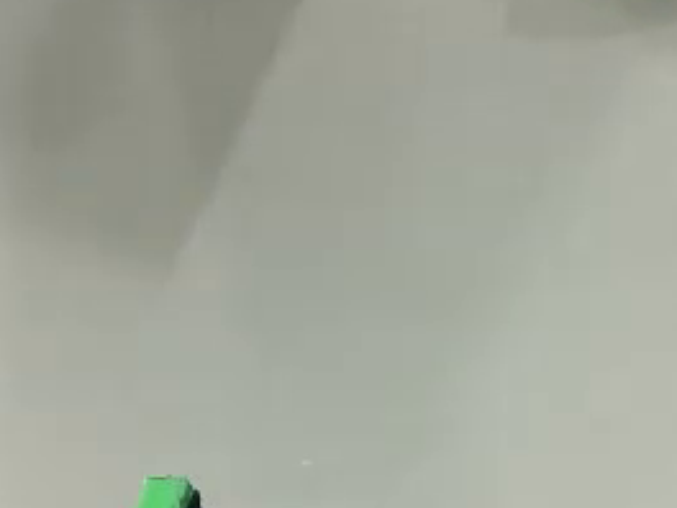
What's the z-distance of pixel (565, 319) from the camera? It's roughly 0.455m from the lens.
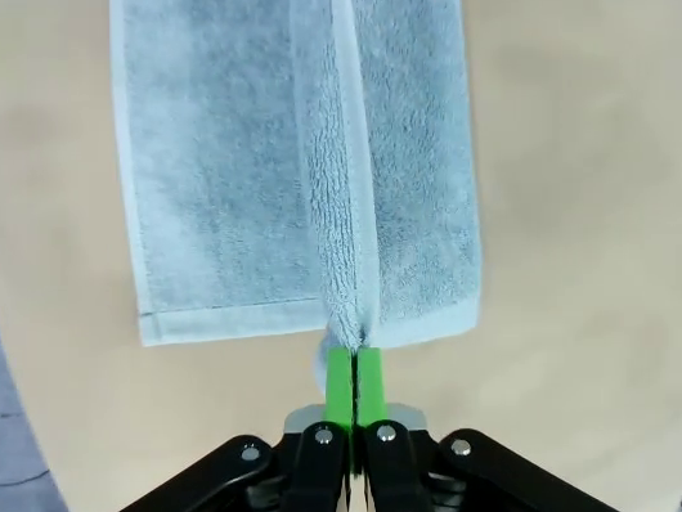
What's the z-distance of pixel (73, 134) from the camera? It's roughly 0.208m from the lens.
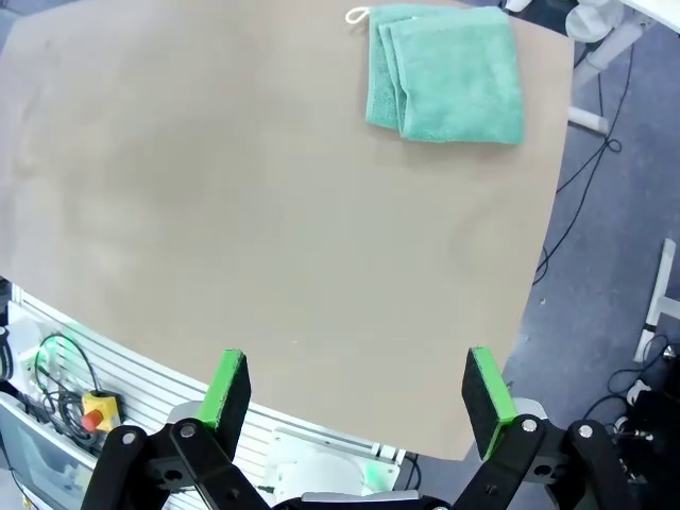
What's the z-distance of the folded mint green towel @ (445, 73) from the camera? It's roughly 0.401m from the lens.
